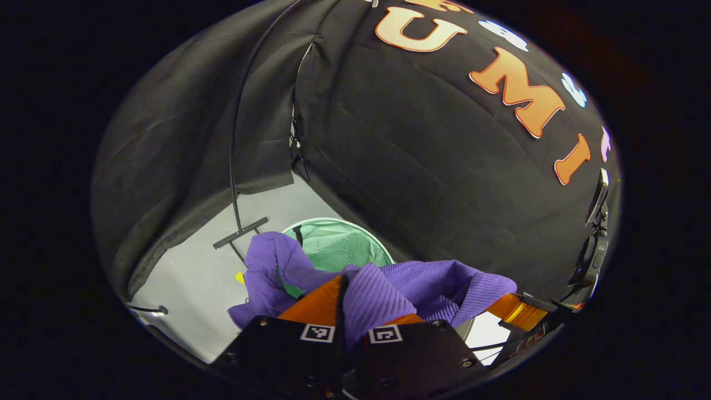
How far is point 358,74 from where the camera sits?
432mm

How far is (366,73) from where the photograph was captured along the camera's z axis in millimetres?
421

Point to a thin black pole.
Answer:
(230, 168)

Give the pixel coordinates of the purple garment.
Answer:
(400, 289)

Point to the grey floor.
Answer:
(189,289)
